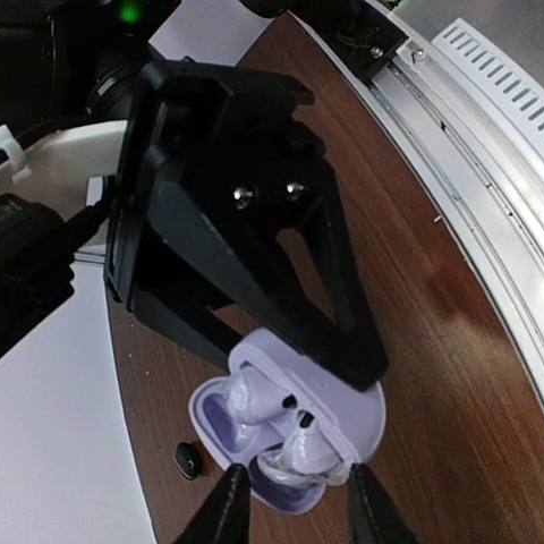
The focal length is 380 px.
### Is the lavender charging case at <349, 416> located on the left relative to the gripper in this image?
nope

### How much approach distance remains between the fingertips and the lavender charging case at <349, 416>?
0.009 m

